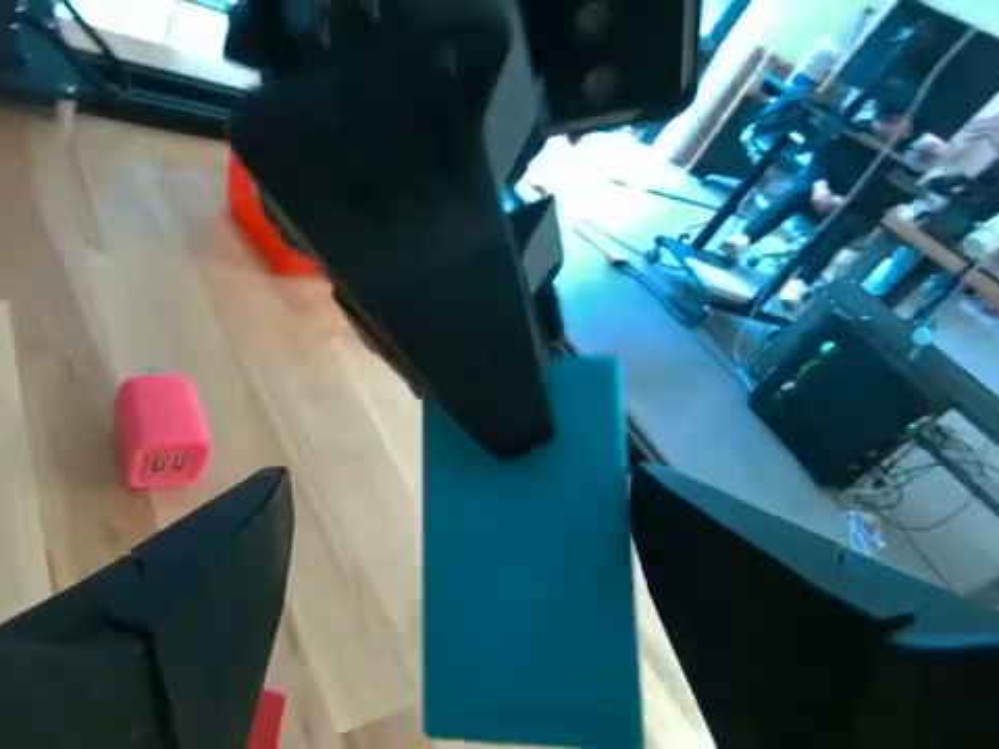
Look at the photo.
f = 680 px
Which way would a fan aimed from the teal block @ [529, 575] at the pink charger block @ [163, 435] push the air, right or left as seen by the camera?
Left
Were both items moved onto the same ray from the camera without changing their distances, which would be the occluder, the pink charger block @ [163, 435] or the teal block @ [529, 575]?
The teal block
Under the convention that brightness falls off with distance from the lens in a depth image, which object shows up more brightly, the pink charger block @ [163, 435] or the teal block @ [529, 575]?
The teal block
